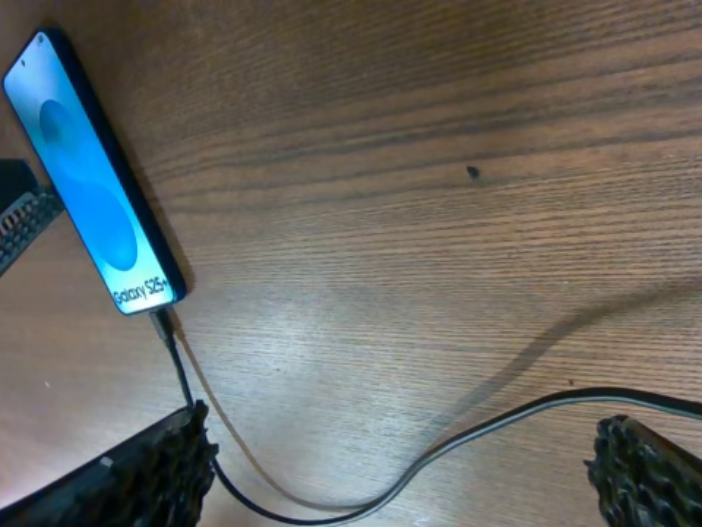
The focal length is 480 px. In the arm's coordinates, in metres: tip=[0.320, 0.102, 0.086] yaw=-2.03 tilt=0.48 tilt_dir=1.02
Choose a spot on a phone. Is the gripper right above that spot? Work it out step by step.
Phone: pixel (47, 87)
Where the gripper would land: (528, 270)
Offset right in the picture ≈ -0.271 m
Offset up in the picture ≈ 0.059 m
Picture right, in the arm's axes = (cos(yaw), sin(yaw)) = (cos(-2.03), sin(-2.03)) = (-0.443, -0.896)
Picture up, in the arm's axes = (-sin(yaw), cos(yaw)) = (0.896, -0.443)
Move = offset right * picture right + offset up * picture up = -0.271 * (-0.443, -0.896) + 0.059 * (0.896, -0.443) = (0.173, 0.217) m
Target = tip + move = (0.320, 0.102) + (0.173, 0.217) = (0.493, 0.319) m
Length of the move = sqrt(0.173^2 + 0.217^2) = 0.278 m
Lined up (within 0.02 m)? 0.278 >= 0.02, so no
